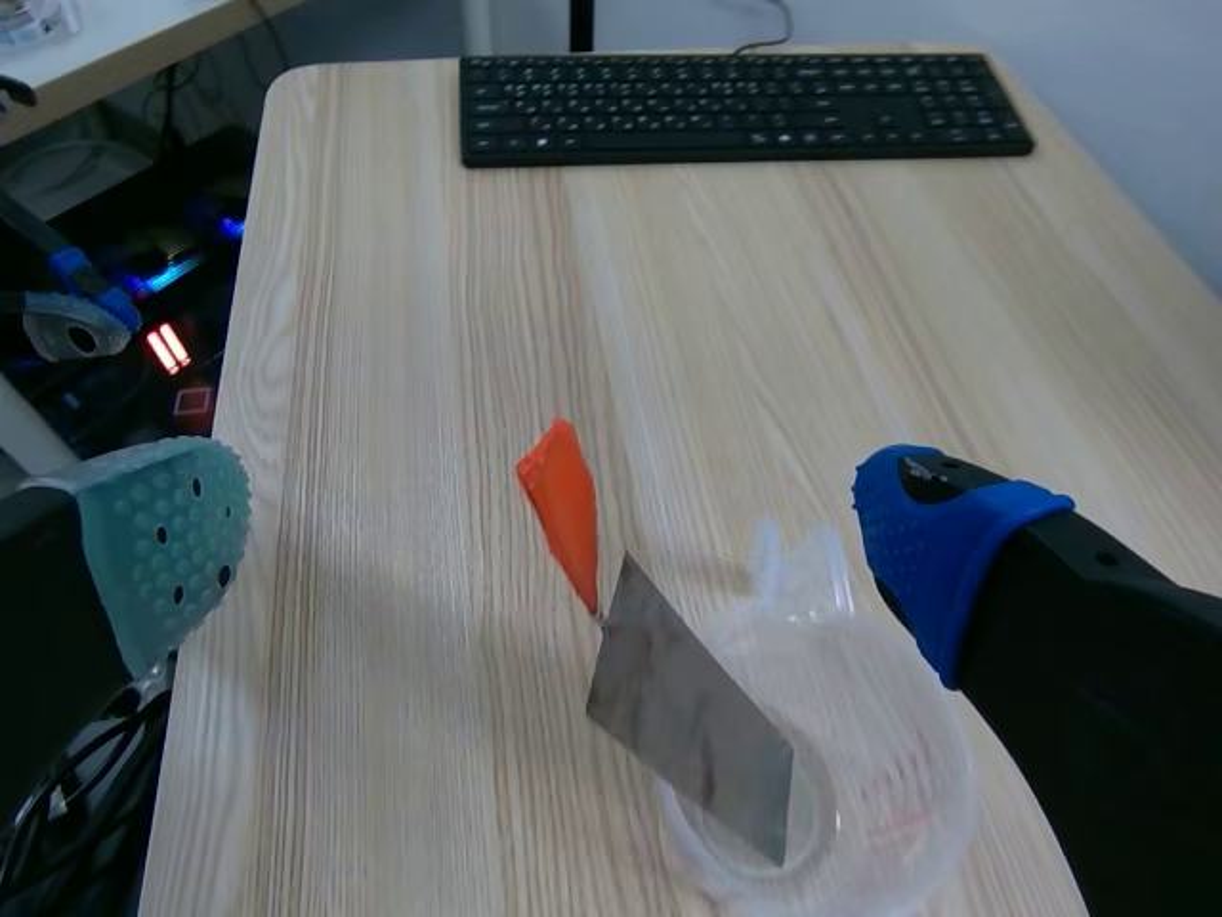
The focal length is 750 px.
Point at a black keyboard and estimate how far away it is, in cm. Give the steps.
Location: (659, 106)
Endpoints: (460, 112), (1008, 101)
Span in pixels = √((1008 − 460)² + (112 − 101)²) = 548 px
Physical span ≈ 41.8 cm
Distance from the camera = focal length × physical span / span in pixels = 750 × 41.8 / 548 = 57.2 cm
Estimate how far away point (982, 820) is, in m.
0.287
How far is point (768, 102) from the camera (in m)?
0.554
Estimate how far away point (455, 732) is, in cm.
29.6
